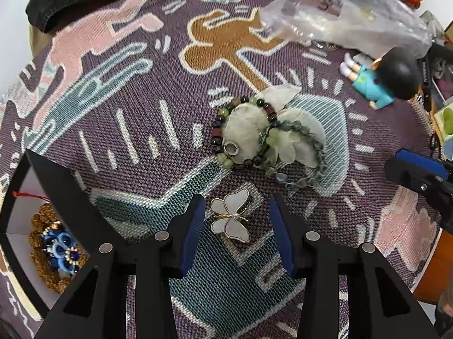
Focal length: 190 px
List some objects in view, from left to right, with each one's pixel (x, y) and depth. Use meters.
1. brown beaded bracelet: [221, 149], 0.159 m
2. brown beaded bracelet with blue charms: [223, 151], 0.159 m
3. white butterfly brooch: [228, 222], 0.138 m

